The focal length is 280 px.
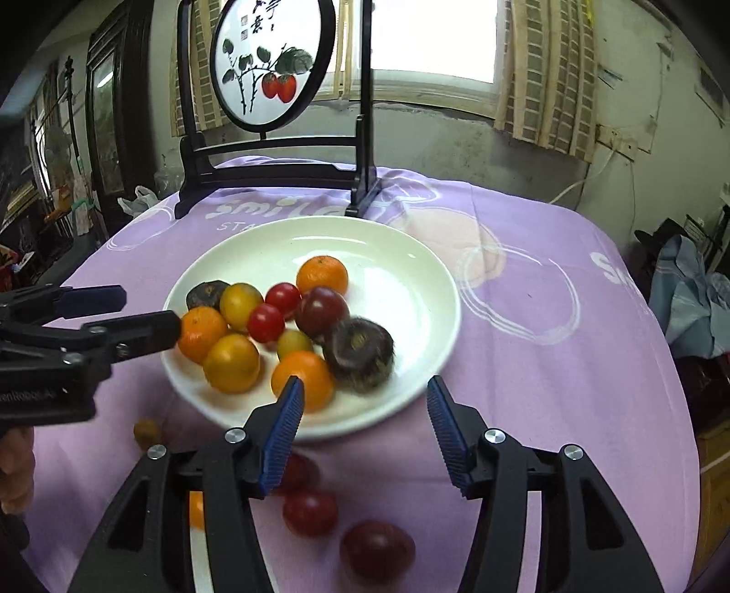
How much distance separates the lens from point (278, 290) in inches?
8.66

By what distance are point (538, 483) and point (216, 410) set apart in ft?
0.542

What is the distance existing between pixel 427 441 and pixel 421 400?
0.103ft

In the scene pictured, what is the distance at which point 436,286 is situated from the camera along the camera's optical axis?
0.244 meters

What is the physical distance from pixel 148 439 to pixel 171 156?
1598 mm

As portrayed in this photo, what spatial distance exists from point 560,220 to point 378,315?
386 millimetres

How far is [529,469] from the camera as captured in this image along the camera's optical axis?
6.4 cm

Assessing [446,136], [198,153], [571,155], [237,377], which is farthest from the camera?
[446,136]

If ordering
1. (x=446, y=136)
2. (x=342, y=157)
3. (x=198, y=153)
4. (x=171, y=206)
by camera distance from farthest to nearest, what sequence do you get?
(x=342, y=157), (x=446, y=136), (x=171, y=206), (x=198, y=153)

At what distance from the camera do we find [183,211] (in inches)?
16.75

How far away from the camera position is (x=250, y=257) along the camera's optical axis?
0.289m

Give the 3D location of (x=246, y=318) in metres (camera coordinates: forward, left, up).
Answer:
(0.201, 0.092, -0.006)

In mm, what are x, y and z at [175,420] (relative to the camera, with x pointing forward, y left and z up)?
(165, 144, -83)

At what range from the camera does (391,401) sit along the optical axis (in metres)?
0.153

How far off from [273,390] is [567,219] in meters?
0.516

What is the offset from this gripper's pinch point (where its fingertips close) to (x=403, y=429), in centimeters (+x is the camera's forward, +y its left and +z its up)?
(4.5, -2.3, -4.3)

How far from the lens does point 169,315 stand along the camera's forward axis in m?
0.108

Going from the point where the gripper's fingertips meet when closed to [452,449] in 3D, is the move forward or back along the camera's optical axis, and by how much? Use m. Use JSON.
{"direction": "back", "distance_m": 0.047}

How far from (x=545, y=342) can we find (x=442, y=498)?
163 millimetres

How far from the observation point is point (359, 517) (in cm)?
13.3

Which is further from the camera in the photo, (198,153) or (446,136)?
(446,136)

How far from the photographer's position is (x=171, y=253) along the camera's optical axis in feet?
1.039

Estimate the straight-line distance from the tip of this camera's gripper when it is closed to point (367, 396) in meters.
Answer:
0.053

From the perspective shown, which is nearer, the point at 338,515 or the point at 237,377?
the point at 338,515

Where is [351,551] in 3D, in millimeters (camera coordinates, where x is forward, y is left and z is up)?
(98, 7, -115)

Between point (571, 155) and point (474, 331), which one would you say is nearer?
point (474, 331)

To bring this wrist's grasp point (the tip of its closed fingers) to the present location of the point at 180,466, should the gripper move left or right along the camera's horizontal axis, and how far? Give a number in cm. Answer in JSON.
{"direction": "left", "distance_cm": 5.9}
